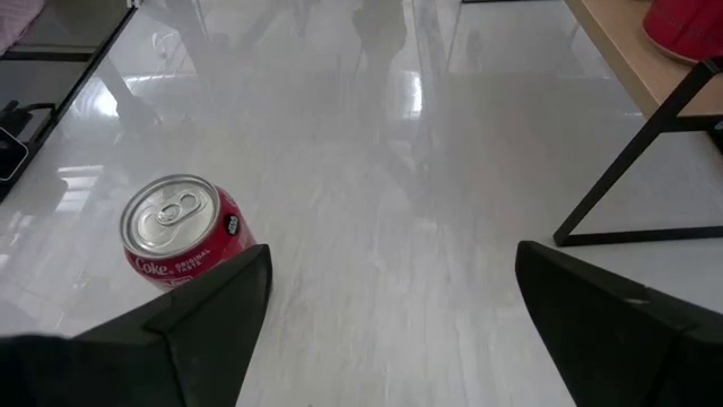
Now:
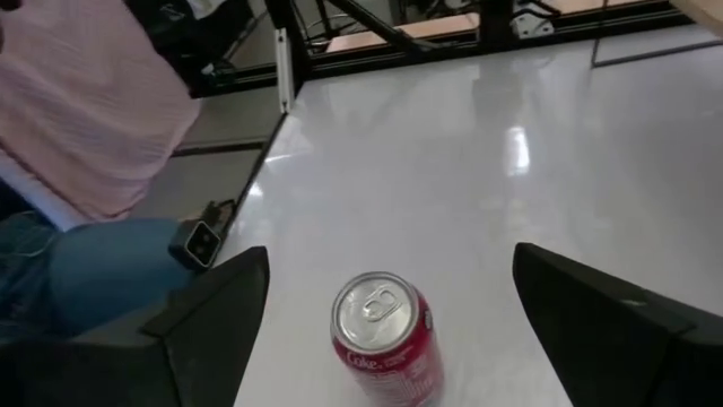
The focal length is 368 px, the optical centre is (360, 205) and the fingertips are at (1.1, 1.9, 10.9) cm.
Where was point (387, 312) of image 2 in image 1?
[185, 216]
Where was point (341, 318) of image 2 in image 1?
[133, 223]
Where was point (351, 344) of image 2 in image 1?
[140, 249]
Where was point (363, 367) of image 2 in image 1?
[152, 274]
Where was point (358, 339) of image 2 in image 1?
[149, 244]
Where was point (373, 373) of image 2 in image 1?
[165, 279]
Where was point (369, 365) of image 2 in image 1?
[159, 271]
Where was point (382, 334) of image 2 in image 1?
[176, 238]
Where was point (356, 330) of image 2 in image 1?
[148, 235]
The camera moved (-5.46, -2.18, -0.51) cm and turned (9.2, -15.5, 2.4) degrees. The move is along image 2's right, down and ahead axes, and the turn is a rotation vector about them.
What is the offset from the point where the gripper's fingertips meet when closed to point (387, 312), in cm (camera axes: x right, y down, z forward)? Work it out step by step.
Same point in image 1: (185, 216)
Lens distortion: small
With the camera's turn undone = (185, 216) rotated by (-9.2, 15.5, -2.4) degrees = (295, 278)
Parallax in x = 295 - 387 = -92 px
Pixels from centre = 295 - 360 = -65 px
Depth = (focal length × move right - pixels from centre × move ahead) / parallax = (368 × (-5.46) - (-65) × (-0.51)) / (-92) = (-2009.28 - 33.15) / (-92) = -2042.43 / (-92) = 22.2 cm
Right of the camera = (x - centre x) × depth / focal length = (387 - 360) × 22.2 / 368 = 1.6 cm
Down from the camera = (y - centre y) × depth / focal length = (312 - 205) × 22.2 / 368 = 6.5 cm
Offset = (right, down, depth) - fingertips = (1.6, 6.5, 22.2) - (1.1, 1.9, 10.9) = (0.5, 4.6, 11.3) cm
Would closing now pinch that exact spot? no
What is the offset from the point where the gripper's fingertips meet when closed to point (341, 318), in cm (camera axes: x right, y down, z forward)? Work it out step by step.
Same point in image 1: (133, 223)
Lens distortion: small
With the camera's turn undone = (133, 223) rotated by (-9.2, 15.5, -2.4) degrees = (252, 285)
Parallax in x = 252 - 341 = -89 px
Pixels from centre = 252 - 360 = -108 px
Depth = (focal length × move right - pixels from centre × move ahead) / parallax = (368 × (-5.46) - (-108) × (-0.51)) / (-89) = (-2009.28 - 55.08) / (-89) = -2064.36 / (-89) = 23.2 cm
Right of the camera = (x - centre x) × depth / focal length = (341 - 360) × 23.2 / 368 = -1.2 cm
Down from the camera = (y - centre y) × depth / focal length = (318 - 205) × 23.2 / 368 = 7.1 cm
Offset = (right, down, depth) - fingertips = (-1.2, 7.1, 23.2) - (1.1, 1.9, 10.9) = (-2.3, 5.2, 12.3) cm
Would closing now pinch that exact spot? no
